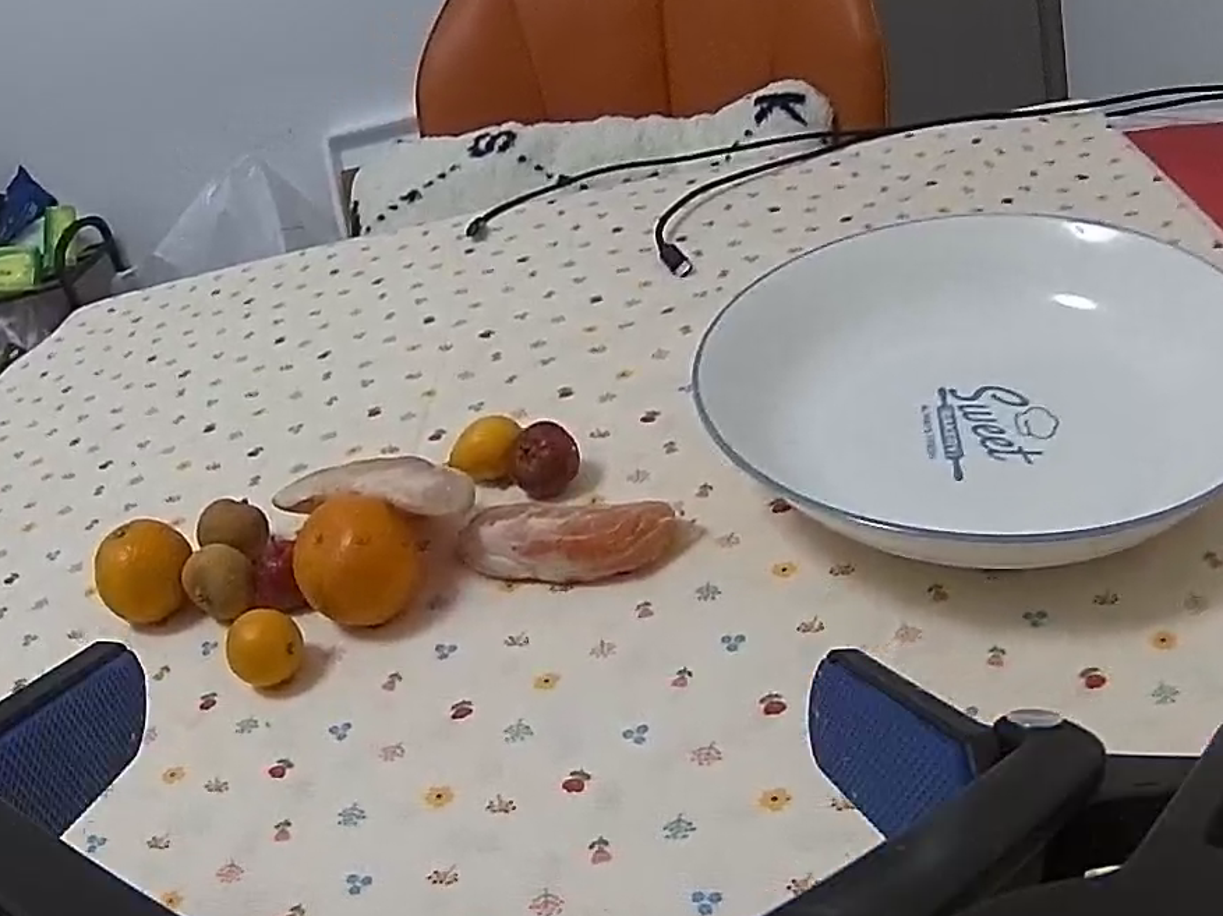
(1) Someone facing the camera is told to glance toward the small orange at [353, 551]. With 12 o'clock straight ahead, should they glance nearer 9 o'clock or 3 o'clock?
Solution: 3 o'clock
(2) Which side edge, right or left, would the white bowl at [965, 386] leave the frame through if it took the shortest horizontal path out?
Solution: Right
